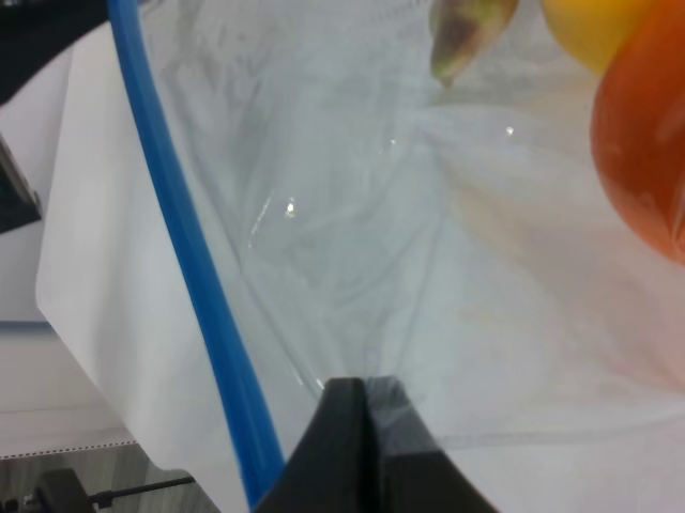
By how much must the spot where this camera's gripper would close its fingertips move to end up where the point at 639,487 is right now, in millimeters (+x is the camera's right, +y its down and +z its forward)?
(94, 45, 95)

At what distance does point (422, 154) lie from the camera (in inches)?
12.42

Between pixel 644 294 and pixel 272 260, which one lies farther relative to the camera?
pixel 272 260

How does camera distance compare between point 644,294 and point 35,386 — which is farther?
point 35,386

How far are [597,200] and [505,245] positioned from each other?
44mm

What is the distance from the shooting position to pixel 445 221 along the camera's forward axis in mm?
300

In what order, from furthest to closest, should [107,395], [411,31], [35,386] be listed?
1. [35,386]
2. [107,395]
3. [411,31]

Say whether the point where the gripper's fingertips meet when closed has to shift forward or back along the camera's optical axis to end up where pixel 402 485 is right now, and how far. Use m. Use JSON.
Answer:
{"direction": "back", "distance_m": 0.038}

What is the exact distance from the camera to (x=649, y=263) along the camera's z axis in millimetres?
226

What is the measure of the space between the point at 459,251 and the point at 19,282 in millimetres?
554

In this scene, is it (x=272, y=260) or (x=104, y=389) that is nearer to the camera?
(x=272, y=260)

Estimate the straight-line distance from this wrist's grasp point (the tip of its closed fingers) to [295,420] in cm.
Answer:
23.8

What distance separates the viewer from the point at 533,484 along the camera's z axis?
245 mm

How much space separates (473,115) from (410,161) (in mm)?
40

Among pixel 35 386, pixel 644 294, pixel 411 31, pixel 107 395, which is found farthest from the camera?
pixel 35 386

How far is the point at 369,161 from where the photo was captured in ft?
1.12

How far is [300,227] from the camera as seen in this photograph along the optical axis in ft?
1.22

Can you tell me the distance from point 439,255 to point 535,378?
73 millimetres

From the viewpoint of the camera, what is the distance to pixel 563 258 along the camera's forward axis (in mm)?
251

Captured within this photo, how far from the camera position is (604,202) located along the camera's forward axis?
242 mm

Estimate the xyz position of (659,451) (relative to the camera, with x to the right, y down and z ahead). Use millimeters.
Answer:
(103, 62, 211)

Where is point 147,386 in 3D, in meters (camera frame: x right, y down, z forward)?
(-0.145, 0.095, 0.487)

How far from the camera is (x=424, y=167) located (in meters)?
0.31

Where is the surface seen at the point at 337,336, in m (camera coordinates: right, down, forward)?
(-0.002, 0.040, 0.338)

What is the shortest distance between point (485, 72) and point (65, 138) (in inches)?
19.05

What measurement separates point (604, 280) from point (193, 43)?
341mm

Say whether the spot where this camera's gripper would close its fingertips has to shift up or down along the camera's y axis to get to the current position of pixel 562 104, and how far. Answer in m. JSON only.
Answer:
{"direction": "up", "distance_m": 0.094}
